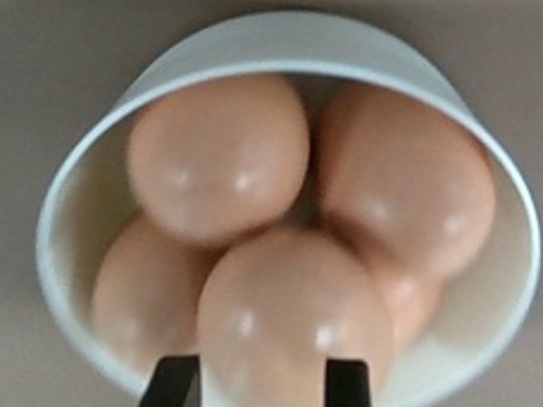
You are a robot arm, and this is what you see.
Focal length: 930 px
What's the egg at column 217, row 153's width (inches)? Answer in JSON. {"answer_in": 1.5}
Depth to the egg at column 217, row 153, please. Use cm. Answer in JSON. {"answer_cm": 19.3}
